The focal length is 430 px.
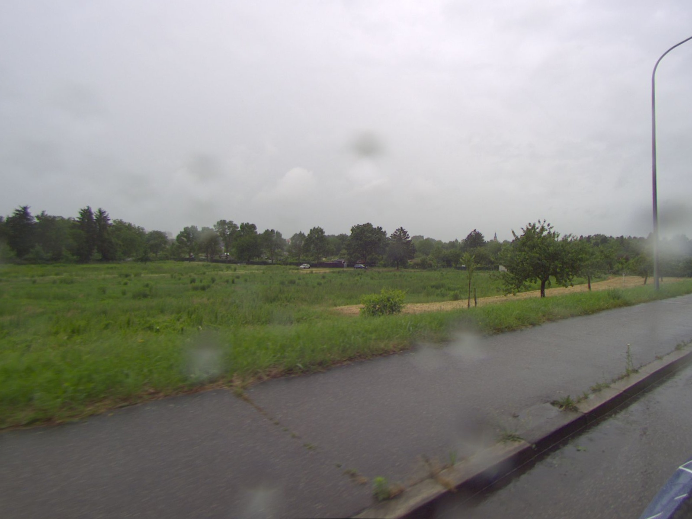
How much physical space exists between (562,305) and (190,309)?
70.2 feet

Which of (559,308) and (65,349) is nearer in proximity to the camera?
(559,308)

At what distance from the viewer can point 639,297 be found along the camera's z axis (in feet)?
39.6

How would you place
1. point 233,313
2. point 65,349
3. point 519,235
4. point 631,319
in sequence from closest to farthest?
point 631,319 < point 65,349 < point 233,313 < point 519,235

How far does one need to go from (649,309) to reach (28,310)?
106 feet

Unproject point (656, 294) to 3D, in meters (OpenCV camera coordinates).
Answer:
(9.59, 1.05, 13.24)

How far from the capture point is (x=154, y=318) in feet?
82.1

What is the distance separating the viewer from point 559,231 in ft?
117

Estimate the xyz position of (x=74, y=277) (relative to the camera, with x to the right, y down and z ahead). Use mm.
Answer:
(-41454, 2708, 65830)

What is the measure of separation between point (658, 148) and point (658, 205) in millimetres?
1921

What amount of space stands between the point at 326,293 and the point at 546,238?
63.6 ft

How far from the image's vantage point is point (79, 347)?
16.8 m

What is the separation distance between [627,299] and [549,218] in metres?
25.4

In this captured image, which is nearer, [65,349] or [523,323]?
[523,323]

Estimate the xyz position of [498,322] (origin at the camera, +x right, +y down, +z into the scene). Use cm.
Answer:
(264, 105, 744)

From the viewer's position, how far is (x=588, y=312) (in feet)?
31.0

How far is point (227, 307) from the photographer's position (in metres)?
27.3

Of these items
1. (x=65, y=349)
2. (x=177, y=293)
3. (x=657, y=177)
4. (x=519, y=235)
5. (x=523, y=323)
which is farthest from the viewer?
(x=177, y=293)

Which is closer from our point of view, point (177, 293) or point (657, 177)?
point (657, 177)

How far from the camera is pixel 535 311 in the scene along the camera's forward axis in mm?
8584

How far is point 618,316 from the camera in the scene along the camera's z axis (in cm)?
919

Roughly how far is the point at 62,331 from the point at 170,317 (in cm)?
582

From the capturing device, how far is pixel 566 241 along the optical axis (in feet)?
108
